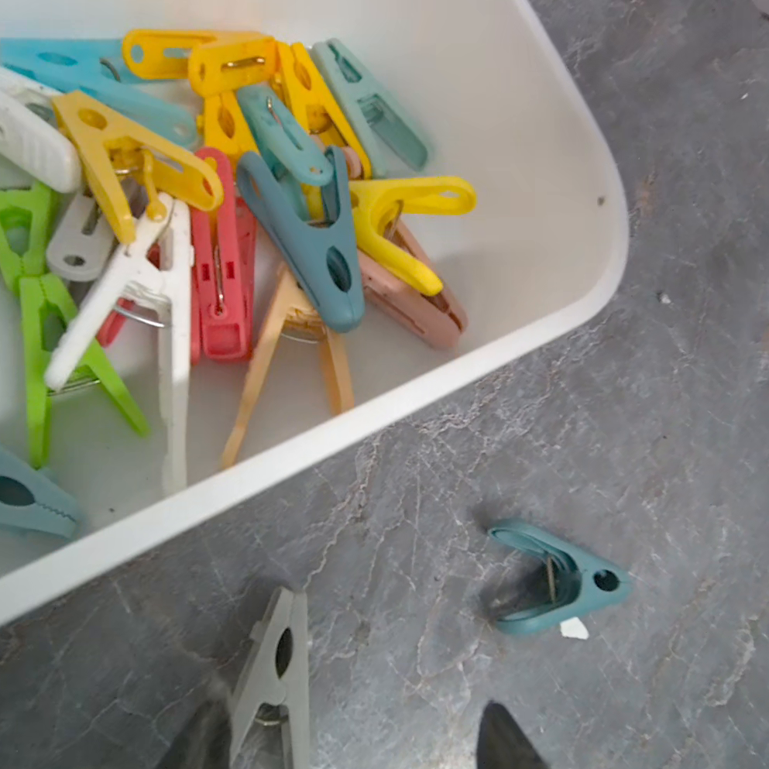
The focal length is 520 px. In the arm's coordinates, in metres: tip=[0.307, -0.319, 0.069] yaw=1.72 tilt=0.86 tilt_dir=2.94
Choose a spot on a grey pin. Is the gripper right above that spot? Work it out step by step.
Grey pin: pixel (279, 694)
Where the gripper would land: (277, 687)
Gap right in the picture ~ 0.002 m
Gap up in the picture ~ -0.002 m
Picture right, in the arm's axes = (cos(yaw), sin(yaw)) = (cos(1.72), sin(1.72)) = (-0.149, 0.989)
Picture up, in the arm's axes = (-sin(yaw), cos(yaw)) = (-0.989, -0.149)
Move = gap right * picture right + gap up * picture up = 0.002 * (-0.149, 0.989) + (-0.002) * (-0.989, -0.149) = (0.002, 0.002) m
Goal = tip + move = (0.307, -0.319) + (0.002, 0.002) = (0.309, -0.317) m
Length of the move = sqrt(0.002**2 + 0.002**2) = 0.003 m
Lined up (within 0.02 m)? 0.003 < 0.02, so yes
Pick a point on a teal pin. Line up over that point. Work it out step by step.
Teal pin: pixel (552, 581)
Where the gripper would land: (277, 687)
Gap right in the picture ~ 0.094 m
Gap up in the picture ~ 0.027 m
Picture right, in the arm's axes = (cos(yaw), sin(yaw)) = (cos(1.72), sin(1.72)) = (-0.149, 0.989)
Picture up, in the arm's axes = (-sin(yaw), cos(yaw)) = (-0.989, -0.149)
Move = gap right * picture right + gap up * picture up = 0.094 * (-0.149, 0.989) + 0.027 * (-0.989, -0.149) = (-0.041, 0.089) m
Goal = tip + move = (0.307, -0.319) + (-0.041, 0.089) = (0.266, -0.230) m
Length of the move = sqrt((-0.041)**2 + 0.089**2) = 0.098 m
Lined up before moving (within 0.02 m)? 0.098 >= 0.02, so no
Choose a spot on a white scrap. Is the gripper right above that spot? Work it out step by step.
White scrap: pixel (575, 630)
Where the gripper would land: (277, 687)
Gap right in the picture ~ 0.109 m
Gap up in the picture ~ 0.012 m
Picture right, in the arm's axes = (cos(yaw), sin(yaw)) = (cos(1.72), sin(1.72)) = (-0.149, 0.989)
Picture up, in the arm's axes = (-sin(yaw), cos(yaw)) = (-0.989, -0.149)
Move = gap right * picture right + gap up * picture up = 0.109 * (-0.149, 0.989) + 0.012 * (-0.989, -0.149) = (-0.028, 0.106) m
Goal = tip + move = (0.307, -0.319) + (-0.028, 0.106) = (0.279, -0.213) m
Length of the move = sqrt((-0.028)**2 + 0.106**2) = 0.110 m
Lined up (within 0.02 m)? 0.110 >= 0.02, so no
